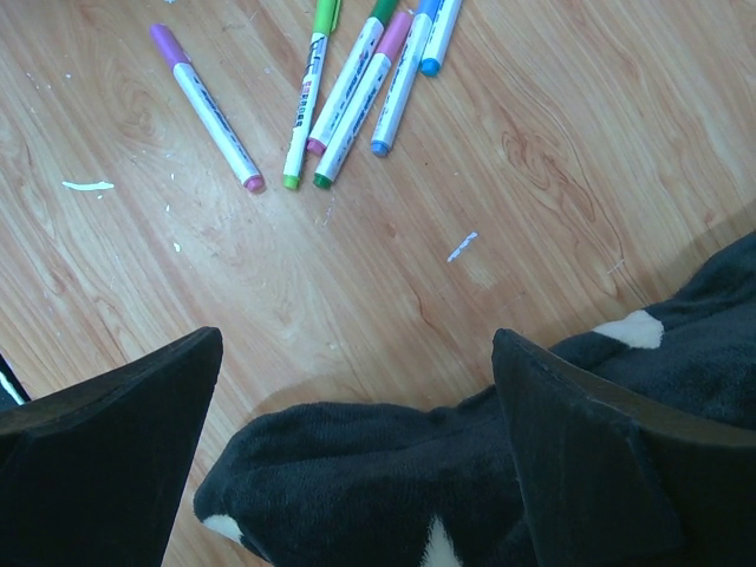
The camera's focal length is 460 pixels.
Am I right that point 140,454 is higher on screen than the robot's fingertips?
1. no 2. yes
1. no
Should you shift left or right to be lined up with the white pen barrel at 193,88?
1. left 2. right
1. left
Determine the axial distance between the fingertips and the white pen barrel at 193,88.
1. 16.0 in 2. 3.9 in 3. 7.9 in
3. 7.9 in
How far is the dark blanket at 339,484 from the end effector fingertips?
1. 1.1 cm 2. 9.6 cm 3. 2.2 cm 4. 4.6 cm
2. 9.6 cm
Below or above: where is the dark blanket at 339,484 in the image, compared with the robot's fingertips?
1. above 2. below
2. below
